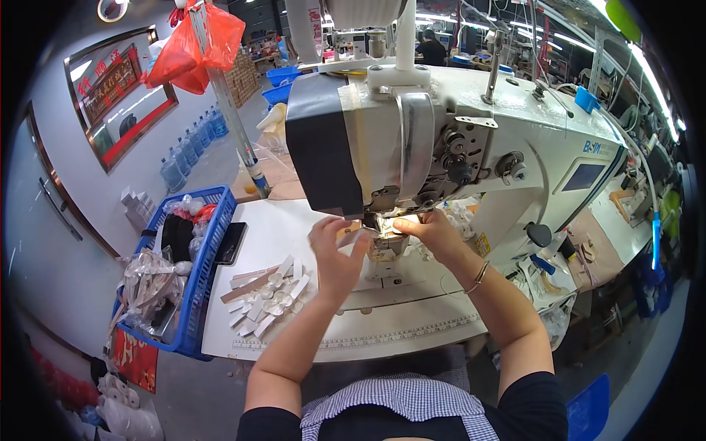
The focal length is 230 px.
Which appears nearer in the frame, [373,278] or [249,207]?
[373,278]

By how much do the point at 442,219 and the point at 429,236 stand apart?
4.2 centimetres

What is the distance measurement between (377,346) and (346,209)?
315 mm

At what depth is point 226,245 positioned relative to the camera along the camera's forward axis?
24.26 inches

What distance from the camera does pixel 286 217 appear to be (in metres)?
0.718

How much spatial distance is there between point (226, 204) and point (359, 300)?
1.850 ft

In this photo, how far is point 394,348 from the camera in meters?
0.396

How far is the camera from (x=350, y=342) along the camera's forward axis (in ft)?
1.369

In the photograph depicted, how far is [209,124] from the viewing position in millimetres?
2833

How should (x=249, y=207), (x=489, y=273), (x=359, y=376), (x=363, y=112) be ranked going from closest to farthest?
(x=363, y=112), (x=489, y=273), (x=359, y=376), (x=249, y=207)

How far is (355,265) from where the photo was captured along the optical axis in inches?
13.18

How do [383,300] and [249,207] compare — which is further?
[249,207]

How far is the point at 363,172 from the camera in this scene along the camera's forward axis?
0.202m

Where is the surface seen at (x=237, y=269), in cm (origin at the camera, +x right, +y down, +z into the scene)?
(-31.8, 13.0, 56.6)

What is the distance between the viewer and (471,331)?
400mm

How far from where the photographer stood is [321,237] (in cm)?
34.2

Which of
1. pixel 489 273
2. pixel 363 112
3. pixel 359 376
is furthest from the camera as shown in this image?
pixel 359 376

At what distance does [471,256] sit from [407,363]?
0.380 m

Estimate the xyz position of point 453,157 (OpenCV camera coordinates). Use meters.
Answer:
(0.091, -0.058, 0.182)

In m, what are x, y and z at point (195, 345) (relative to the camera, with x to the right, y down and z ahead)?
(-0.415, 0.327, 0.426)

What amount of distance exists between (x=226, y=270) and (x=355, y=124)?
0.574 m

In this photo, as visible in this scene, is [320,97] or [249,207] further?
[249,207]

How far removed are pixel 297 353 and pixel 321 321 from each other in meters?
0.067
